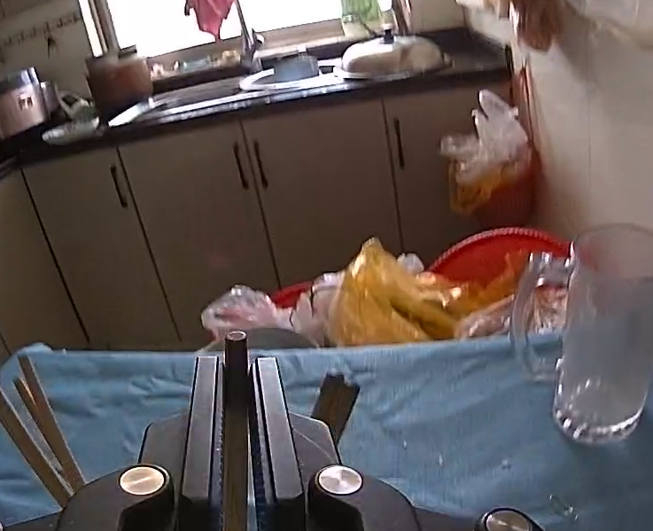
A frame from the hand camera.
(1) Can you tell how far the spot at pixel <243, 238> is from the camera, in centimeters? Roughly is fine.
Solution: 154 centimeters.
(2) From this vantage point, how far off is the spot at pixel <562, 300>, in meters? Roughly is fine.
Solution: 0.77 meters.
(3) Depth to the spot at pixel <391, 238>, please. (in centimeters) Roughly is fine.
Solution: 151 centimeters.
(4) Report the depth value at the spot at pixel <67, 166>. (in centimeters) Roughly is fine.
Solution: 146 centimeters.
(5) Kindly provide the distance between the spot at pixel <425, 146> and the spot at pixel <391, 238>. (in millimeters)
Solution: 277 millimeters.
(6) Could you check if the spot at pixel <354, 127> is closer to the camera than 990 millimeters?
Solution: No.
